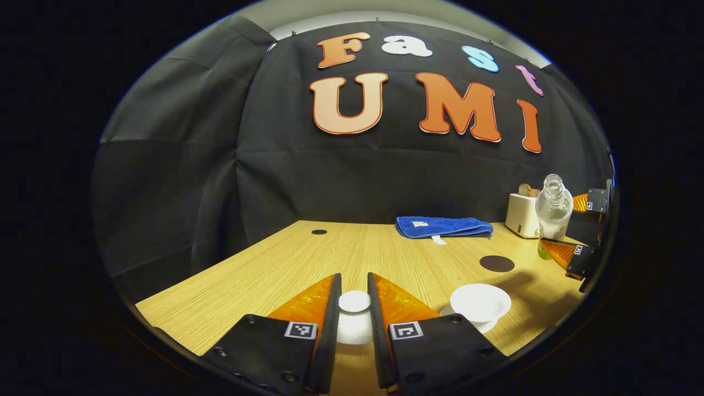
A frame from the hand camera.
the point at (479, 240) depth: 0.462 meters
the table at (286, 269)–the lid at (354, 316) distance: 0.291 meters
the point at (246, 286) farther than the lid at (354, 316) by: 0.151 meters
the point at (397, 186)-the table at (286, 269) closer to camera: the table at (286, 269)
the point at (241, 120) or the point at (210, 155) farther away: the point at (241, 120)
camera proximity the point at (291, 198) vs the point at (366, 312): the point at (366, 312)
